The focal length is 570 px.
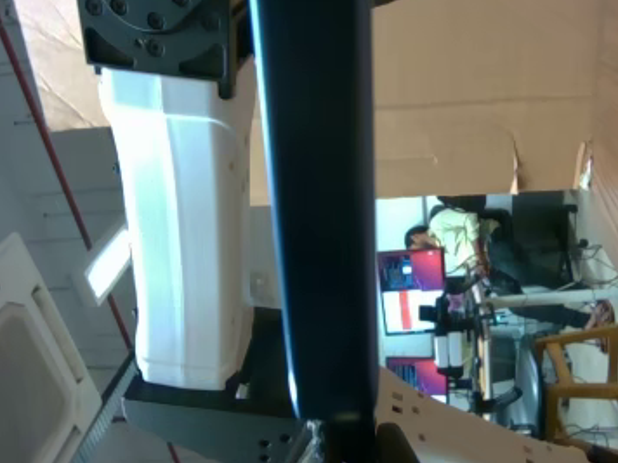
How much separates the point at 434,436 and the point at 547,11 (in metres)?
0.60

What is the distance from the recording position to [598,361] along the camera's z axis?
7.752 ft

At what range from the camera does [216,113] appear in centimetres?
24.8

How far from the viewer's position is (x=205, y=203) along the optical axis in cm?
27.4

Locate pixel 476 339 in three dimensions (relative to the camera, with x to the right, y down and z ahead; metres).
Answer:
(0.776, 0.498, 2.532)

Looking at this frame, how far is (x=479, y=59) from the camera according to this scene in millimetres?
765

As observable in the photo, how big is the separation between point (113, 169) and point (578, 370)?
282.8 centimetres

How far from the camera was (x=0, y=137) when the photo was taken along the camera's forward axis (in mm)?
3419

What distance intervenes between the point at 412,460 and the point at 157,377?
0.925 feet

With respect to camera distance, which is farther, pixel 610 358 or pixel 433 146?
pixel 610 358

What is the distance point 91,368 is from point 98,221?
0.96 metres

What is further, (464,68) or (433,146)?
(433,146)

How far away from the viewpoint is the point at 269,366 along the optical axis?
355 millimetres

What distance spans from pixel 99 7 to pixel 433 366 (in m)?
2.73

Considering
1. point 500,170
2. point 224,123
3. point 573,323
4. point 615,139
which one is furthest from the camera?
point 573,323

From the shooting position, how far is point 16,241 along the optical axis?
7.454 feet

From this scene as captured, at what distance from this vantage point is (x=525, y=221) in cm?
332.2

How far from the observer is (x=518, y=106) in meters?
0.78

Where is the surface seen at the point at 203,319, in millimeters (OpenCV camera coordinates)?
(-56, 48, 311)

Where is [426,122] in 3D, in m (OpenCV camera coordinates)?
(0.174, -0.161, 0.820)

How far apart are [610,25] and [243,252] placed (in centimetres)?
62.9

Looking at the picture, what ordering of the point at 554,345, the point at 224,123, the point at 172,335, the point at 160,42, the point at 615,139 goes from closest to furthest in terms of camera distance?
the point at 160,42, the point at 224,123, the point at 172,335, the point at 615,139, the point at 554,345

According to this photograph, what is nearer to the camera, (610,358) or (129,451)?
(610,358)
